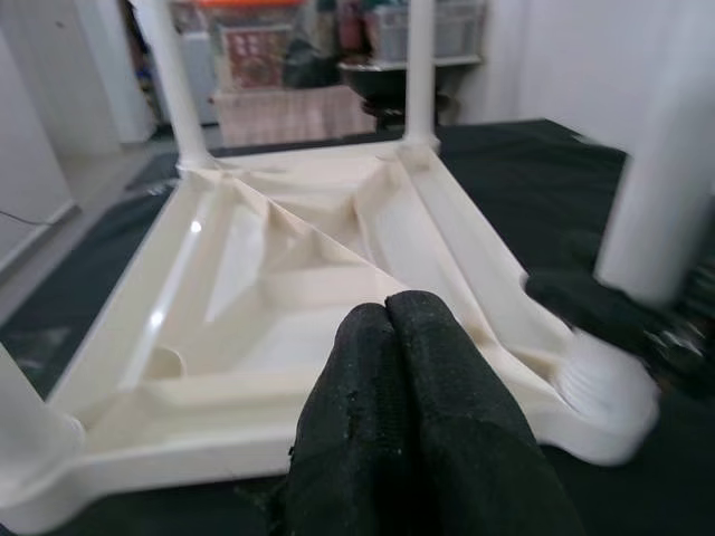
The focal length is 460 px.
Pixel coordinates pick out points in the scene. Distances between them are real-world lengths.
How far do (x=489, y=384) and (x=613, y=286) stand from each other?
0.192 meters

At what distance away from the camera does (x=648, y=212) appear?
0.204 metres

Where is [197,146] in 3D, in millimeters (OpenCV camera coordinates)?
(-215, -149, 586)

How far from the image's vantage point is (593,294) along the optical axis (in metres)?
0.229

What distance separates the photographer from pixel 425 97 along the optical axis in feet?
1.906

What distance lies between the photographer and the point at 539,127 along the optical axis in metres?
0.898

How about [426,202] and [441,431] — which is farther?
[426,202]

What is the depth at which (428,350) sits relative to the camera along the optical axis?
0.073 meters

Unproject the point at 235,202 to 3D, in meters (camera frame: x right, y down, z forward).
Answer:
(-0.160, -0.074, 0.567)

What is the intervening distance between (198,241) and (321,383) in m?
0.422

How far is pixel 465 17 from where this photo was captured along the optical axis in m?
1.209

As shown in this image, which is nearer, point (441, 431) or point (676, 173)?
point (441, 431)

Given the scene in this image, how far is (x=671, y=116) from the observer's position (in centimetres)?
18.4

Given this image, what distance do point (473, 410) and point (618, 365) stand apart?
215 mm

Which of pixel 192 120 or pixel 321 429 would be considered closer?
pixel 321 429

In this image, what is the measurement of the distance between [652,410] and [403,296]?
23.9 cm

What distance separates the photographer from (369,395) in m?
0.065

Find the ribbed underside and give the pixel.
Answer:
[280, 280]
